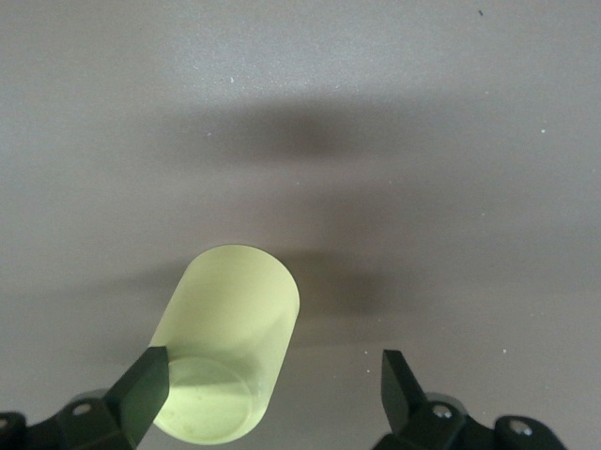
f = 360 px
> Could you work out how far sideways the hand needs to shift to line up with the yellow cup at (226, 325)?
left: 0.8 in
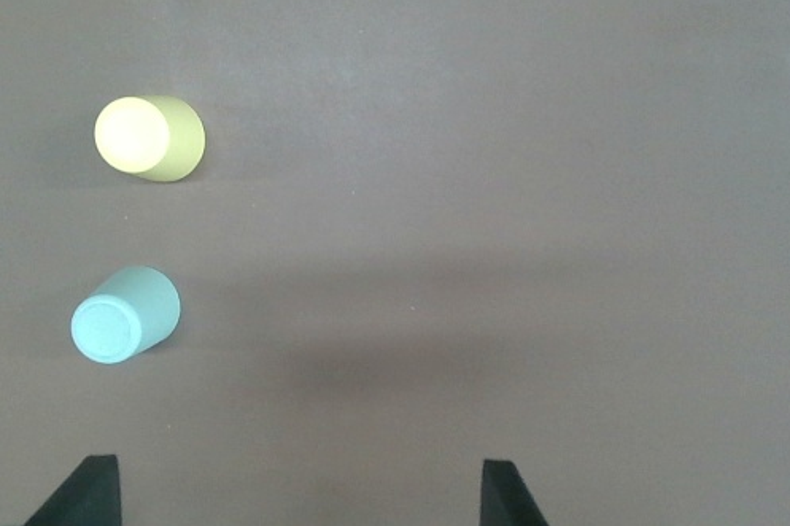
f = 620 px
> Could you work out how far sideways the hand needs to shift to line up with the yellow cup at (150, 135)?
left: 5.3 in
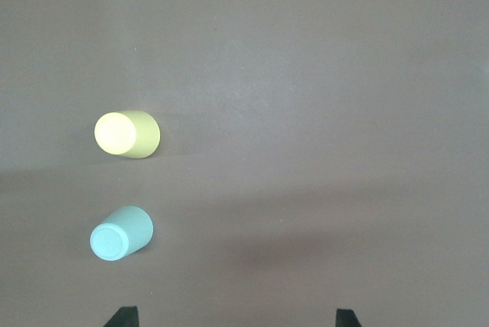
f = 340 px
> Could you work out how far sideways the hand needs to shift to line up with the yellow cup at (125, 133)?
left: 6.7 in
